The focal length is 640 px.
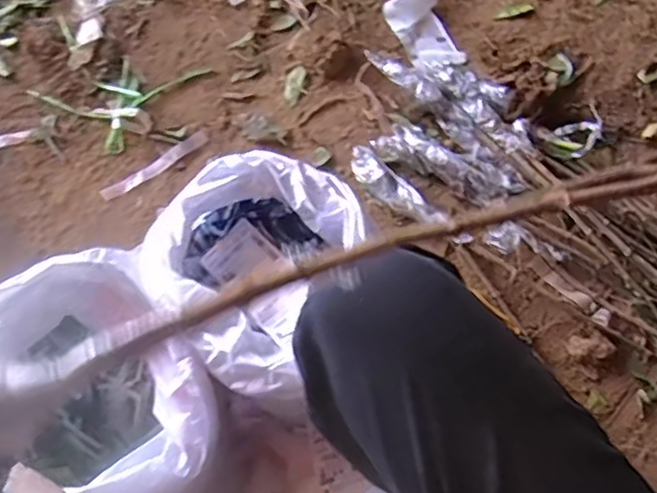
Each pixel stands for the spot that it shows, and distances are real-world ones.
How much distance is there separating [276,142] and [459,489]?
2.120 feet

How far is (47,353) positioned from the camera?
76.4 centimetres

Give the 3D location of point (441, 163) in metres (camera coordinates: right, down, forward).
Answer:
(0.166, -0.118, 0.913)

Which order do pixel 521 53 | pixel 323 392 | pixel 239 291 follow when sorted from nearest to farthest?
pixel 239 291 → pixel 323 392 → pixel 521 53

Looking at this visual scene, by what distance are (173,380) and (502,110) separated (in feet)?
1.960

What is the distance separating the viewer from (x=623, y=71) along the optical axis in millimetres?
967

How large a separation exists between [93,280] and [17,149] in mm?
434

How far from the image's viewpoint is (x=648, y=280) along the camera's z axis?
839 mm

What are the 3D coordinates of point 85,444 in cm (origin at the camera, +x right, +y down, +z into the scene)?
(-25.9, 21.6, 72.6)

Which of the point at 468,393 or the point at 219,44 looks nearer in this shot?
the point at 468,393

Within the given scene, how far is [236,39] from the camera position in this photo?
1.070 metres

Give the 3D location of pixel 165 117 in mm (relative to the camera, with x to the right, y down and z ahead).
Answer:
(-247, -198, 1035)

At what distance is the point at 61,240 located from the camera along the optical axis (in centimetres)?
95.7

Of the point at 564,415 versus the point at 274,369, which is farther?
the point at 274,369

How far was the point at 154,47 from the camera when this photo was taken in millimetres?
1082

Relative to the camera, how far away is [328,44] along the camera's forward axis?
103.1 cm

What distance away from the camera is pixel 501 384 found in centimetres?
48.1

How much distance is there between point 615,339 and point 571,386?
0.285 feet

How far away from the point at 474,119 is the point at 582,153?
0.164 metres

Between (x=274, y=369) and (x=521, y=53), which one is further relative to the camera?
(x=521, y=53)

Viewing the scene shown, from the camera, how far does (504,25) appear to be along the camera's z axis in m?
1.021

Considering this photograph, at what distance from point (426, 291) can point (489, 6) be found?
747 mm

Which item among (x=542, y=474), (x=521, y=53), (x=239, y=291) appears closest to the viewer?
(x=239, y=291)
